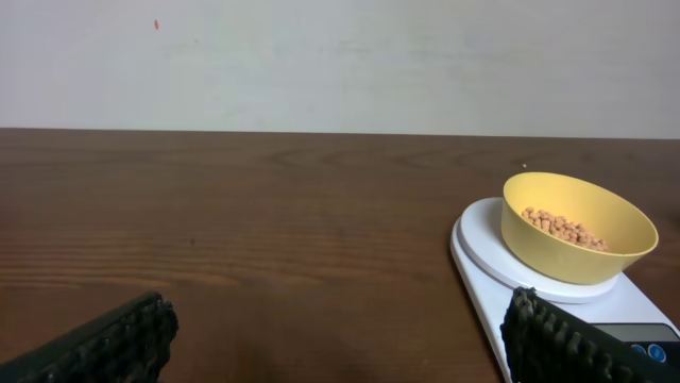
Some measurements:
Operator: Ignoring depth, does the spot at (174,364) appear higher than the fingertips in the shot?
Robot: No.
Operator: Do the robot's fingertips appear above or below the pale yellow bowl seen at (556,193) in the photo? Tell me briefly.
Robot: In the photo, the robot's fingertips are below the pale yellow bowl seen at (556,193).
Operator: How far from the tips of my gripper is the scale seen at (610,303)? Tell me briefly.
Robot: Straight-line range from the fingertips to the scale: 30 cm.
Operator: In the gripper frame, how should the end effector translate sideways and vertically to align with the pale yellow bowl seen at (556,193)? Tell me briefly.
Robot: It's 22 cm right and 8 cm down.
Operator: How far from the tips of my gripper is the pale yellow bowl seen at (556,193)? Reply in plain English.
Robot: Straight-line range from the fingertips to the pale yellow bowl: 33 cm.
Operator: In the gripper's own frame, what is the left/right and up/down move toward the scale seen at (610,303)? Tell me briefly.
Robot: Move 22 cm right and 14 cm down.
